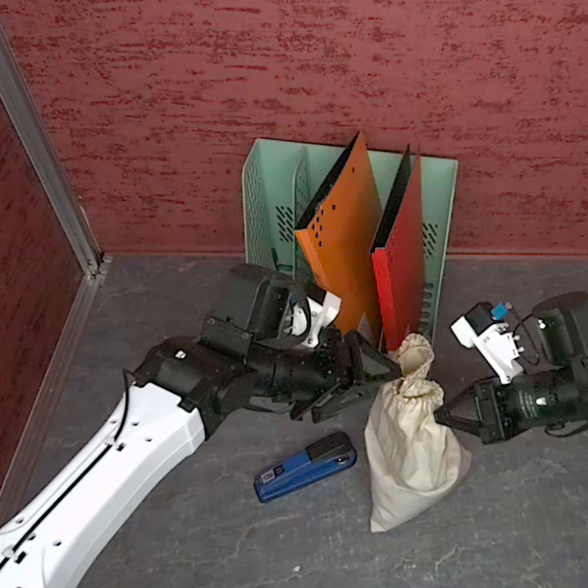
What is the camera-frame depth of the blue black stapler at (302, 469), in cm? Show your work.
Real size ≈ 15.4 cm
Edges: (254, 493), (350, 445)
Size in the image = sqrt((350 - 254)^2 + (493 - 445)^2) = 107 px
Focal length ≈ 640 px
Depth = focal length * real size / size in the image = 640 * 15.4 / 107 = 92.1 cm
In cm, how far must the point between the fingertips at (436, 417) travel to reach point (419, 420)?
2.3
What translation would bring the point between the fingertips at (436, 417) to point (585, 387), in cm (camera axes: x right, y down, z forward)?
12.2, -5.2, -15.4
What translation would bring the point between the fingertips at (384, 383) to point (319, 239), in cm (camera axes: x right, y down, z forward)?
-8.4, -18.1, 13.2
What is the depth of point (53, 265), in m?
1.139
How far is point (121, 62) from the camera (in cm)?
95.8
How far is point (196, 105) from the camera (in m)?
1.009
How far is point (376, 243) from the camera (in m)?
0.822
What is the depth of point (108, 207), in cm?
118.2
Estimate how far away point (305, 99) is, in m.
1.005
